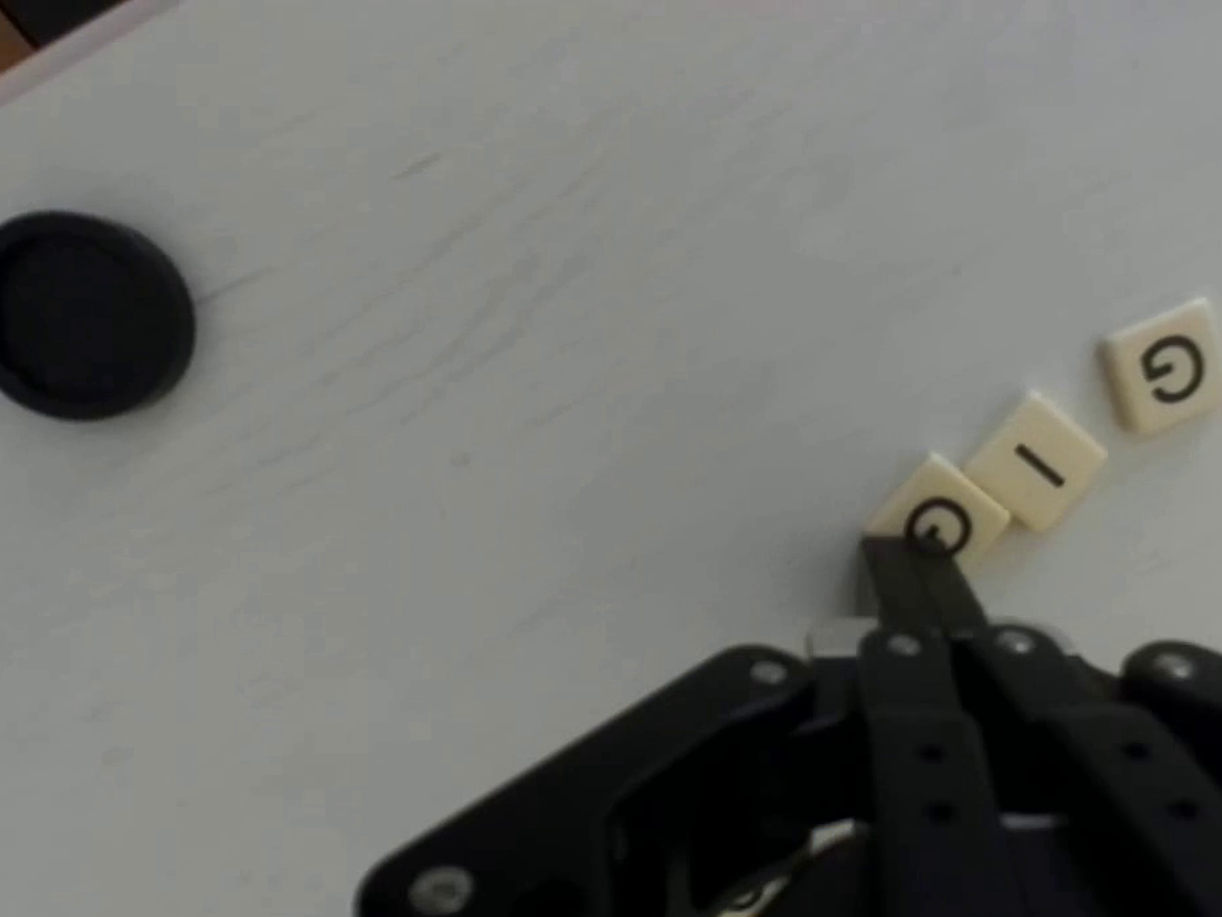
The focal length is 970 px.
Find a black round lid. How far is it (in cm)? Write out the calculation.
Position in the image: (76, 316)
Opposite edges: (76, 212), (76, 420)
Size in the image = 420 − 212 = 208 px
Physical size ≈ 3.1 cm
Distance = focal length × physical size ÷ size in the image = 970 × 3.1 ÷ 208 = 14.5 cm
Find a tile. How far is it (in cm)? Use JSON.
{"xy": [936, 516], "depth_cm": 17.1}
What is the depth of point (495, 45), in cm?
14.9
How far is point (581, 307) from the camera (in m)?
0.16
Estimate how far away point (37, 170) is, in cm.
14.7
